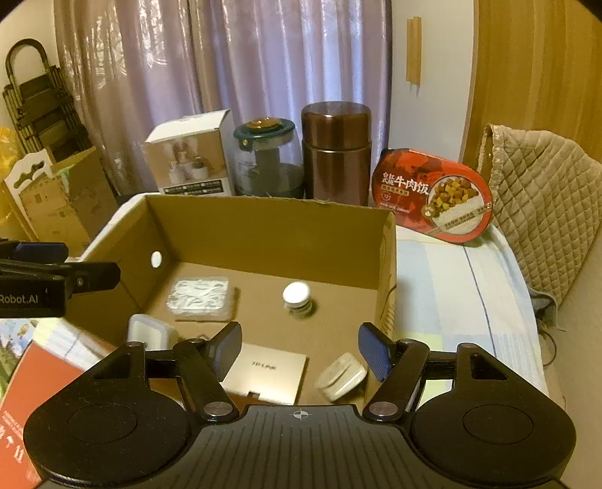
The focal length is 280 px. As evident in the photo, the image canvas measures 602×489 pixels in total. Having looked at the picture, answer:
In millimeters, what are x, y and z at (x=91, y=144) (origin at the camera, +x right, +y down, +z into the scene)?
(-1363, -754, 1347)

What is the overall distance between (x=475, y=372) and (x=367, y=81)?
4.272ft

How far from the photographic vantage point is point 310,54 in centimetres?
97.1

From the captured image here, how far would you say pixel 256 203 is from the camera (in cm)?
31.2

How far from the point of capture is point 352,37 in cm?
91.2

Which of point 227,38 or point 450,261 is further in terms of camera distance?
point 227,38

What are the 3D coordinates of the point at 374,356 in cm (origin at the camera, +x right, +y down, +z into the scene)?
(3.0, 3.8, 10.5)

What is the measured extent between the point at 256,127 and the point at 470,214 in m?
0.359

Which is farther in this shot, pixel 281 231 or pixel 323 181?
pixel 323 181

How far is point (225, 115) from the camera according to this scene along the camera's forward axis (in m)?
0.416

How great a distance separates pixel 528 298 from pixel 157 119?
1.662 m

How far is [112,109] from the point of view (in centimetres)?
117.4

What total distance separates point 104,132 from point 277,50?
113.9cm

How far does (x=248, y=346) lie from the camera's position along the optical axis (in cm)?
31.2

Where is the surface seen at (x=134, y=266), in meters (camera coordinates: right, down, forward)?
(-0.229, 0.009, 0.342)

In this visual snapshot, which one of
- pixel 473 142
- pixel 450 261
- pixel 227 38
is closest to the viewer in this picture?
pixel 450 261

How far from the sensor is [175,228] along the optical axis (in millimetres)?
374

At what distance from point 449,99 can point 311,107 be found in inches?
12.92

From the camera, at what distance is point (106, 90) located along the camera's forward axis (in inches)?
42.84

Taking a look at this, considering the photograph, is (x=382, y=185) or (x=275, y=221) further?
(x=382, y=185)

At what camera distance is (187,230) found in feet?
1.214

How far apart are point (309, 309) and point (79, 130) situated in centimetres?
190.4

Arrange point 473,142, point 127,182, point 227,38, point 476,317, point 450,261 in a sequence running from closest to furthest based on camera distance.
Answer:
point 476,317, point 450,261, point 473,142, point 227,38, point 127,182
